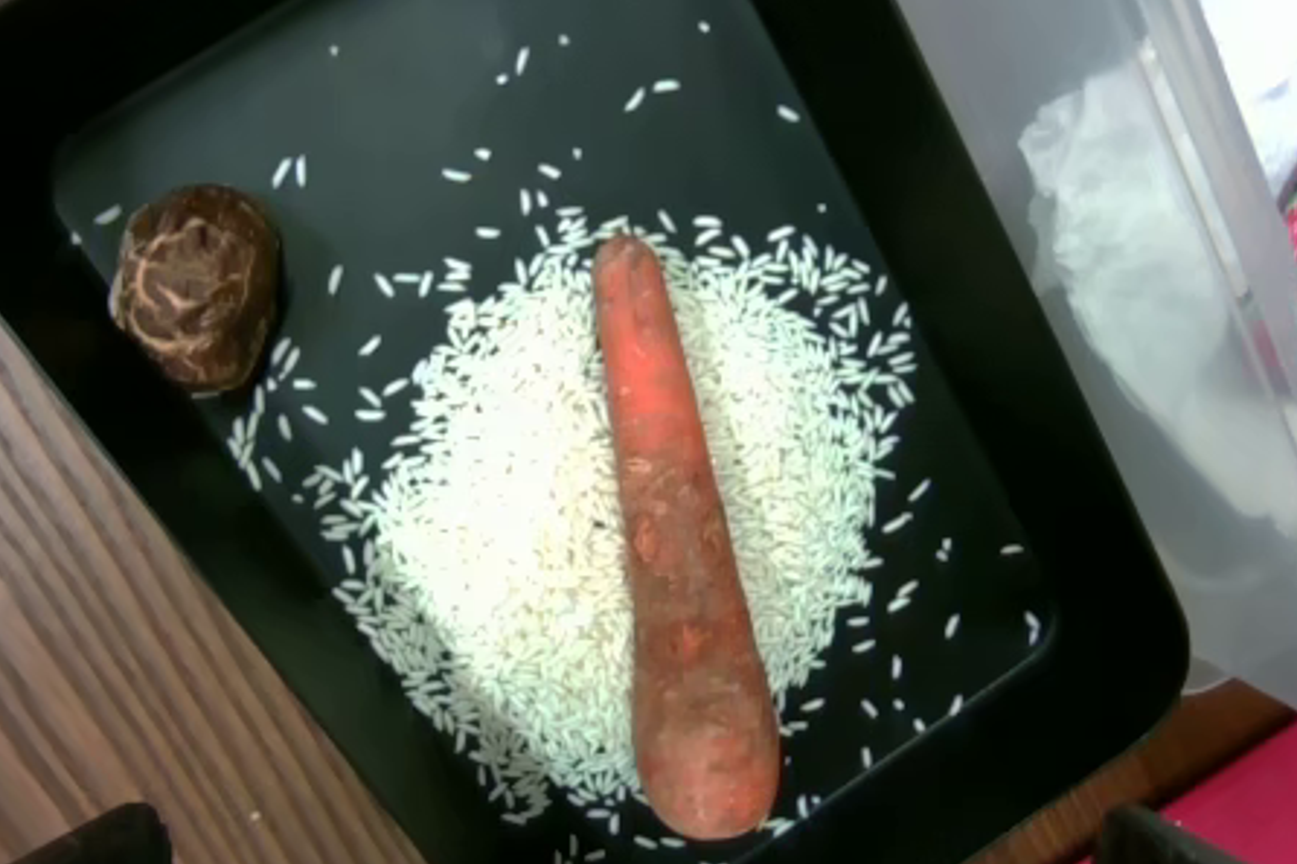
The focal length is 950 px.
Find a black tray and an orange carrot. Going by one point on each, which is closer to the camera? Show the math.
Black tray: at (27, 82), depth ≈ 18.5 cm
Orange carrot: at (705, 720), depth ≈ 22.2 cm
Compare the depths: 18.5 < 22.2
Closer: black tray
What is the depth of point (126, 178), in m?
0.21
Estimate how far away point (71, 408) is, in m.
0.18
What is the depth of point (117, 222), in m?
0.21
